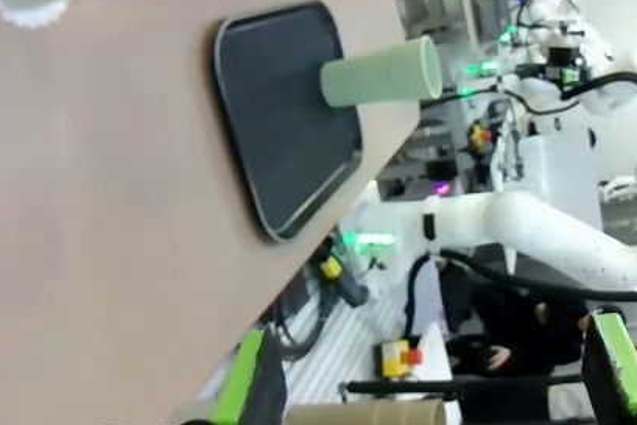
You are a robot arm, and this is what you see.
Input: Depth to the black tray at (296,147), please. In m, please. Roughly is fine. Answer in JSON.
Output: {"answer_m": 0.72}
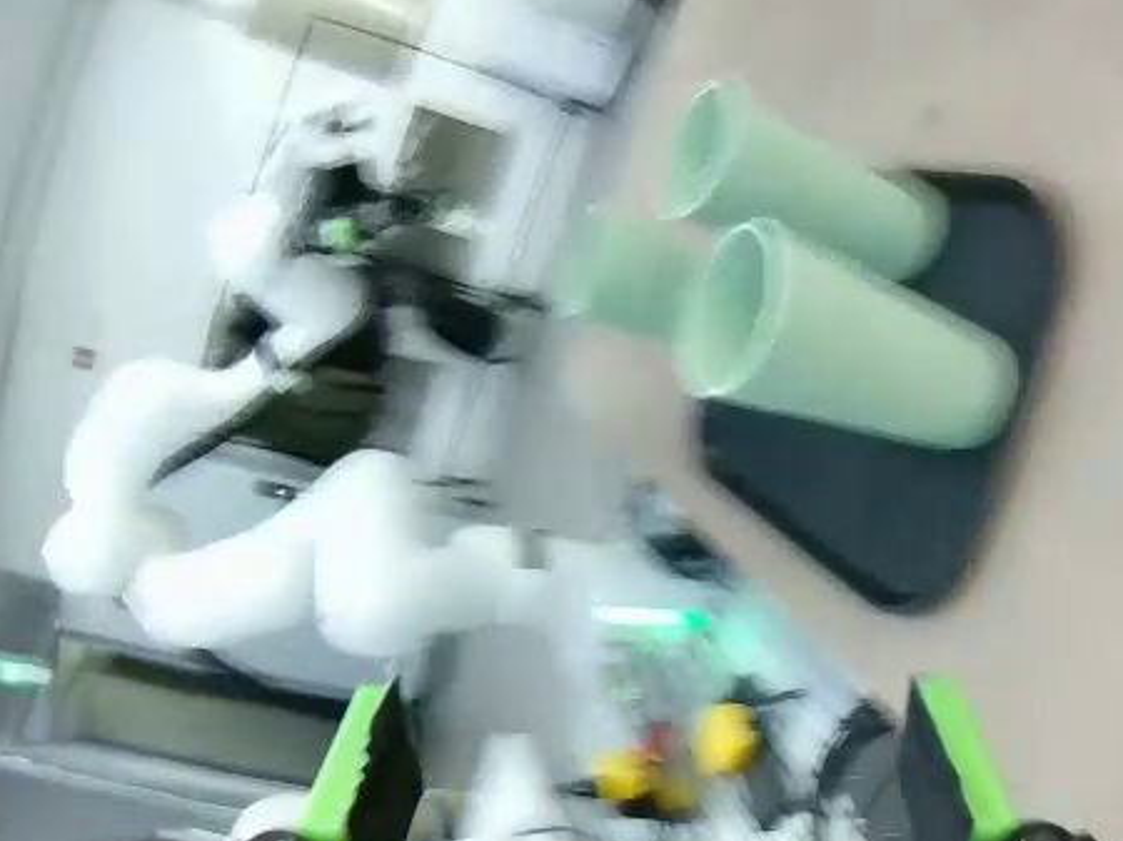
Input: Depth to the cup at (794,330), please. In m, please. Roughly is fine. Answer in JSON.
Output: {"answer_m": 0.39}
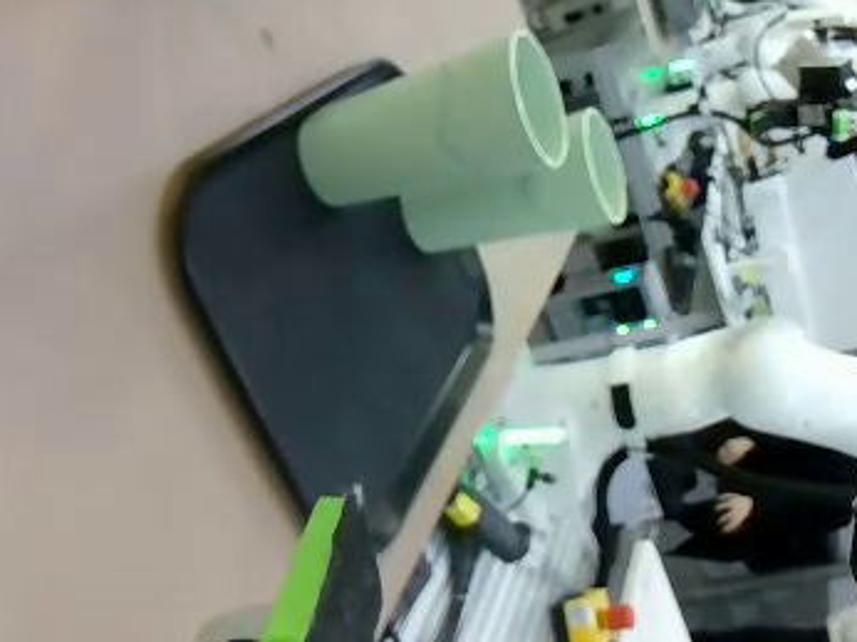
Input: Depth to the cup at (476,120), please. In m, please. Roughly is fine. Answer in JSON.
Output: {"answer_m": 0.52}
